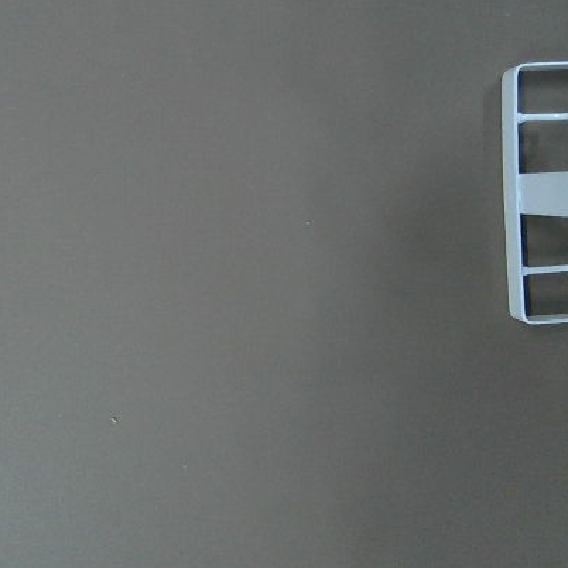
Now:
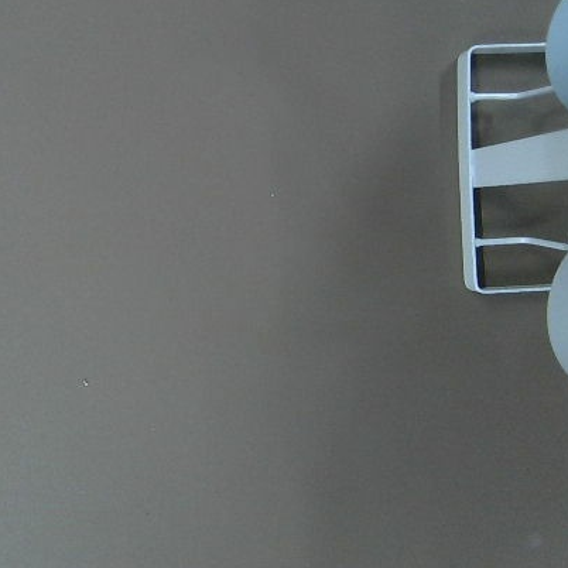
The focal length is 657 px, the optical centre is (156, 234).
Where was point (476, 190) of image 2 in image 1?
[523, 216]
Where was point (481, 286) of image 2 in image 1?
[527, 315]
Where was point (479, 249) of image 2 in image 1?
[526, 277]
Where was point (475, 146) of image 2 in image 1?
[522, 170]
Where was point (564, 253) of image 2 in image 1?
out of view
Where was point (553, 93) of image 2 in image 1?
out of view
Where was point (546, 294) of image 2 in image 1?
out of view
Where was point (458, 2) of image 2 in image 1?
[500, 14]
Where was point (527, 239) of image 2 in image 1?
out of view
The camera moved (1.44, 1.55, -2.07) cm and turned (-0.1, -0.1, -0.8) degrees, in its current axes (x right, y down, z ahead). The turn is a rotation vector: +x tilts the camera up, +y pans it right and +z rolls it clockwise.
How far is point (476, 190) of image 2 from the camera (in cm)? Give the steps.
Match in image 1: (523, 216)
Lens distortion: small
Without the rotation = (523, 216) rotated by (0.1, 0.1, 0.8) degrees = (525, 220)
Shift in x = 525 - 476 = 49 px
Pixels from centre = 525 - 156 = 369 px
Depth = (focal length * move right - pixels from centre * move ahead) / shift = (657 * 1.44 - 369 * (-2.07)) / 49 = (946.08 - (-763.83)) / 49 = 1709.91 / 49 = 34.9 cm
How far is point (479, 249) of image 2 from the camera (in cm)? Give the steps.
Match in image 1: (526, 277)
Lens distortion: small
Without the rotation = (526, 277) rotated by (0.1, 0.1, 0.8) degrees = (527, 281)
Shift in x = 527 - 479 = 48 px
Pixels from centre = 527 - 156 = 371 px
Depth = (focal length * move right - pixels from centre * move ahead) / shift = (657 * 1.44 - 371 * (-2.07)) / 48 = (946.08 - (-767.97)) / 48 = 1714.05 / 48 = 35.7 cm
